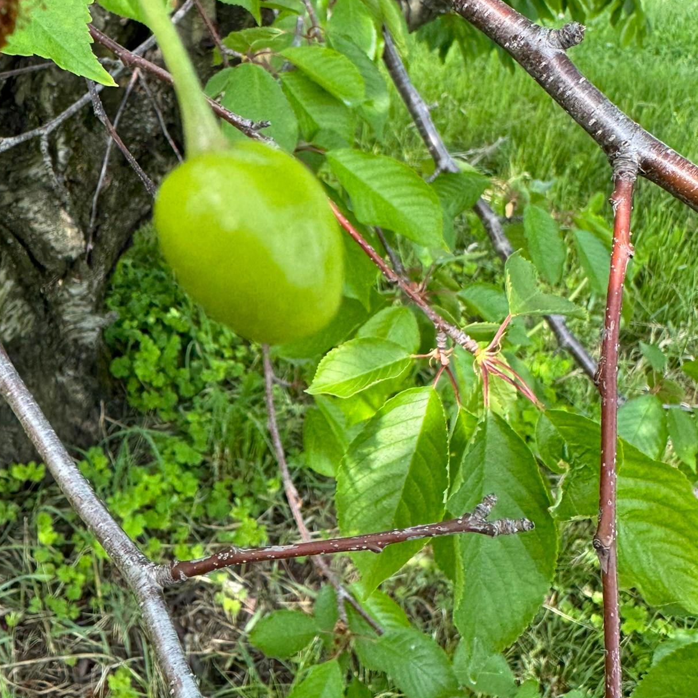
<question>From this photo, how wide is the green unripe fruit in mm? Reply in plain English.</question>
<answer>12 mm, roughly.</answer>
<question>What depth does the camera see the green unripe fruit at in mm? Reply in plain English.</question>
<answer>The green unripe fruit sits about 91 mm away.</answer>
